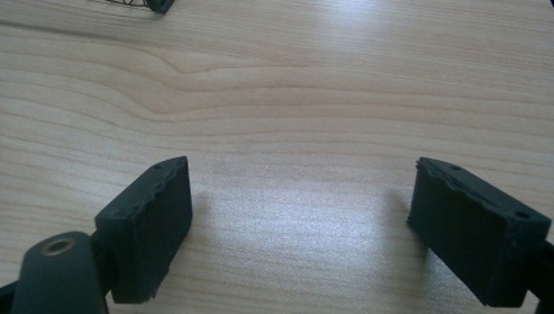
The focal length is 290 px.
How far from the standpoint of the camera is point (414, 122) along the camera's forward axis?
12.4 cm

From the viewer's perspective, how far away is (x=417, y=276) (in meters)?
0.094

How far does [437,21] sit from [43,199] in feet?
0.671

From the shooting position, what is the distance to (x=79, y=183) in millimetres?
110

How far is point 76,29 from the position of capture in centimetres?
15.3

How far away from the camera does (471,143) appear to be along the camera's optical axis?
0.119m

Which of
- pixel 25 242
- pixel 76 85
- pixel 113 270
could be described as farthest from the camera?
pixel 76 85

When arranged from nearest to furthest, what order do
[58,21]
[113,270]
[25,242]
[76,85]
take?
[113,270] < [25,242] < [76,85] < [58,21]

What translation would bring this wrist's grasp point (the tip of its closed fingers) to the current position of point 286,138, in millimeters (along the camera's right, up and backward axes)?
(-5, 14, -8)

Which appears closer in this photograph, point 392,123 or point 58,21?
point 392,123

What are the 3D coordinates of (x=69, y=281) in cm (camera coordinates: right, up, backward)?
(-3.6, -2.2, -4.9)

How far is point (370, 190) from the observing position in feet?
0.358

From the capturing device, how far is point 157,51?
0.145m

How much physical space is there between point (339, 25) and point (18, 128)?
16.1 cm

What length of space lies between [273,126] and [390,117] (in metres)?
0.052

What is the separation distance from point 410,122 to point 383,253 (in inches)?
2.32

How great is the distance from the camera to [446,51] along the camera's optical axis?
0.474 feet

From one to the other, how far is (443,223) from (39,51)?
194 millimetres

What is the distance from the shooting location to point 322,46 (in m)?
0.146

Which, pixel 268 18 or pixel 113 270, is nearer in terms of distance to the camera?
pixel 113 270

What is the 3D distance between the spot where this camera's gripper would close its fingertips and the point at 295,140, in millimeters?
15

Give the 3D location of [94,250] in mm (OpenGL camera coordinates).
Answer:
(-39, -20, -61)

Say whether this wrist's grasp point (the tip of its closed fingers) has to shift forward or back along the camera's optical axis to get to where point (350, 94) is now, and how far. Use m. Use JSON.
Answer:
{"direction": "forward", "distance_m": 0.019}

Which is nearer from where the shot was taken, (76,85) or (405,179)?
(405,179)

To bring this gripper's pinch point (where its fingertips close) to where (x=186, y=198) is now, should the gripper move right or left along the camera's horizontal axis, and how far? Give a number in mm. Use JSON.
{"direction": "left", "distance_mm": 36}

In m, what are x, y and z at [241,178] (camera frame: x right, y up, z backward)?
(-0.014, -0.009, -0.111)
